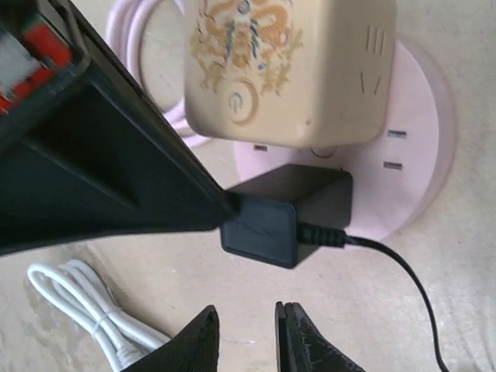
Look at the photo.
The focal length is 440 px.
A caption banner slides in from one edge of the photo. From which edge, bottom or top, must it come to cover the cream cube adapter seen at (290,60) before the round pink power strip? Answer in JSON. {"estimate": "top"}
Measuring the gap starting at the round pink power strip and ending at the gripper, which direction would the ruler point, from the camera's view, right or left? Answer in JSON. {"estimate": "left"}
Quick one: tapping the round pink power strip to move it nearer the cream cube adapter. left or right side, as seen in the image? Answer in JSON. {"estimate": "right"}
